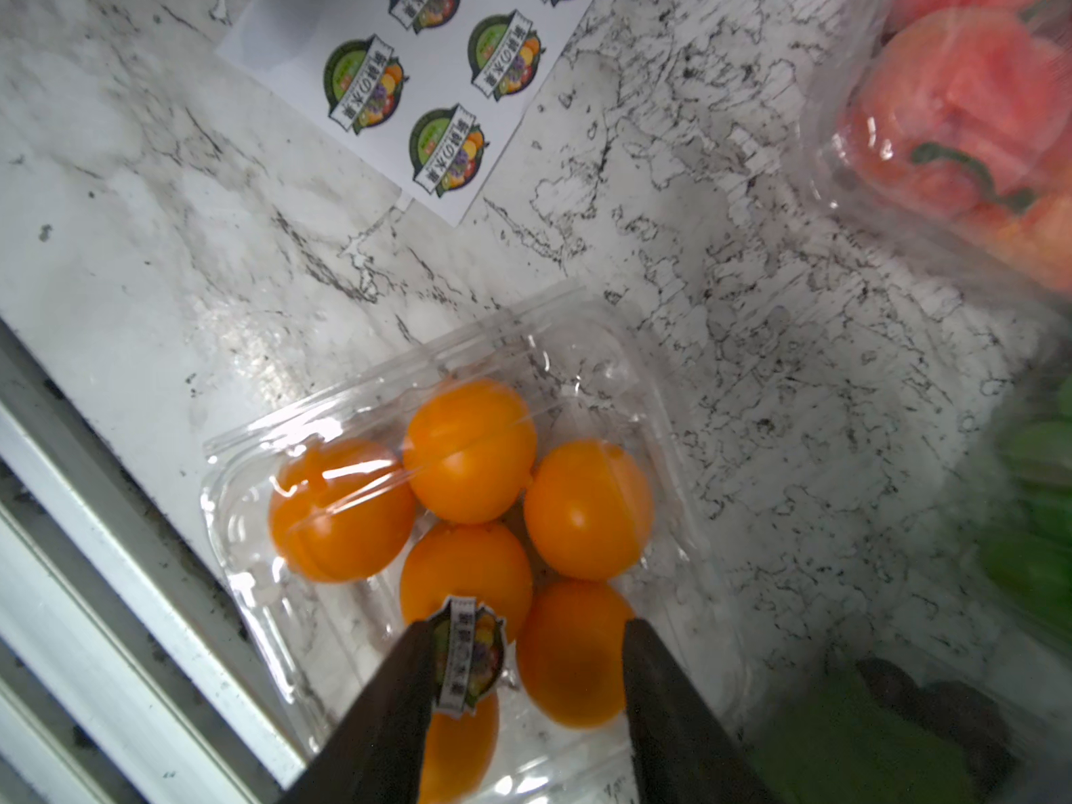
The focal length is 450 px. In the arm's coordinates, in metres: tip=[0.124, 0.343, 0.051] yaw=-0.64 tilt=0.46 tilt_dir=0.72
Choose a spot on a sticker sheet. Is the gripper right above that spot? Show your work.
Sticker sheet: at (414, 77)
Where the gripper would land: (528, 620)
Gap right in the picture: about -0.030 m
Gap up in the picture: about 0.132 m
Picture right, in the arm's axes = (cos(yaw), sin(yaw)) = (cos(-0.64), sin(-0.64)) = (0.802, -0.597)
Picture up, in the arm's axes = (-sin(yaw), cos(yaw)) = (0.597, 0.802)
Move = gap right * picture right + gap up * picture up = -0.030 * (0.802, -0.597) + 0.132 * (0.597, 0.802) = (0.055, 0.124) m
New position = tip + move = (0.124, 0.343) + (0.055, 0.124) = (0.179, 0.467) m
Distance to move = sqrt(0.055^2 + 0.124^2) = 0.136 m
Lined up (within 0.02 m)? 0.136 >= 0.02, so no
